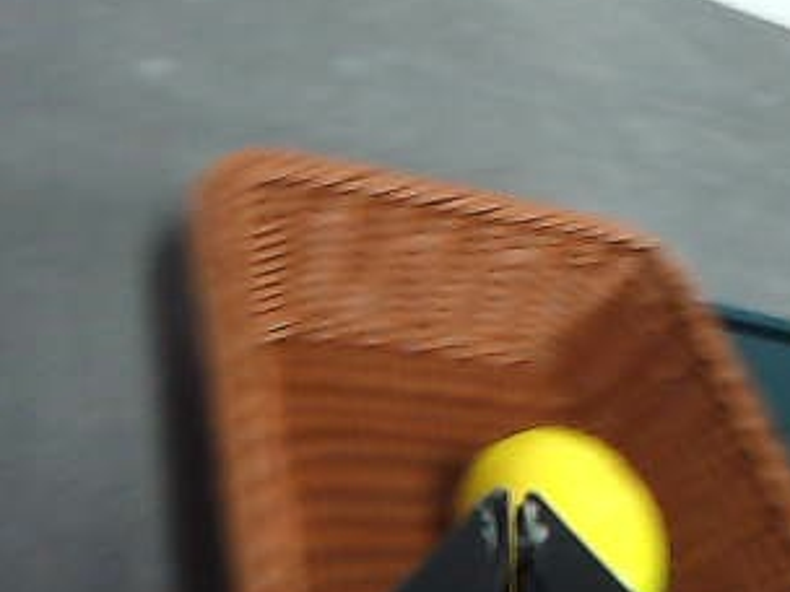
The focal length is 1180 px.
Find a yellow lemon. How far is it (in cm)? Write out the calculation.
Position in the image: (560, 463)
Opposite edges: (480, 453), (667, 545)
Size in the image = sqrt((667 - 480)^2 + (545 - 453)^2) = 208 px
True size: about 6.2 cm
Depth = focal length * true size / size in the image = 1180 * 6.2 / 208 = 35.2 cm
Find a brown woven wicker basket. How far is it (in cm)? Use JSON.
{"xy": [398, 320], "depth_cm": 43.0}
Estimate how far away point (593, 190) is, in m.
0.592
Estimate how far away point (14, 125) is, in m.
0.432
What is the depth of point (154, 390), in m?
0.374
